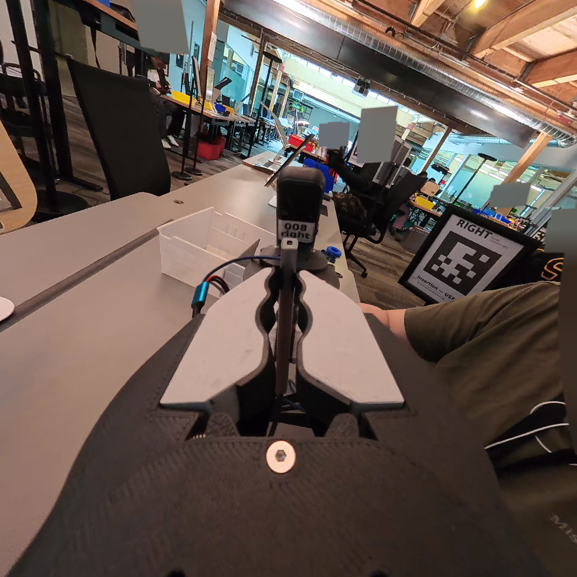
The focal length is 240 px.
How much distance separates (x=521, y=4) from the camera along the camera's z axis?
134.17 inches

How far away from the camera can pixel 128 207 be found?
678 millimetres

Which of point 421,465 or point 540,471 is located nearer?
point 421,465

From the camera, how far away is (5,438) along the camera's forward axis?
23.6cm

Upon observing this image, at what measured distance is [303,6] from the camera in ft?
14.11

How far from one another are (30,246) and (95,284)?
0.15 metres

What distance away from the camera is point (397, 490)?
4.5 cm

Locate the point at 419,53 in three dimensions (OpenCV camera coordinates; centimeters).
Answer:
(241.7, -432.3, 446.1)

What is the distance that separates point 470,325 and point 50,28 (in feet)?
9.34

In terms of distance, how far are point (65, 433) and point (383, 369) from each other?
0.34 m

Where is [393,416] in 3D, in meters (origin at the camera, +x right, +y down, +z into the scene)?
(0.027, 0.032, 0.061)

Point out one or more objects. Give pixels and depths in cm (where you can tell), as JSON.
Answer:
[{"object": "blue sleeve", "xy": [199, 293], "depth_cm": 26.9}, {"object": "clear bin", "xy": [187, 246]}, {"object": "slim grey hub", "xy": [285, 312], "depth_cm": 13.9}, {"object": "braided blue cable", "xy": [251, 257]}]

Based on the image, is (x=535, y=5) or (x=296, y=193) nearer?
(x=296, y=193)

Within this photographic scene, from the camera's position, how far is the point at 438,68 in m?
4.46

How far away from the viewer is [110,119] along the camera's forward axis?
2.610 ft

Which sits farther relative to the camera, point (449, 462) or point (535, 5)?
point (535, 5)

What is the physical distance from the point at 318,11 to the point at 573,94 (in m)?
4.77

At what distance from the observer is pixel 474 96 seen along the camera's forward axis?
4683 mm
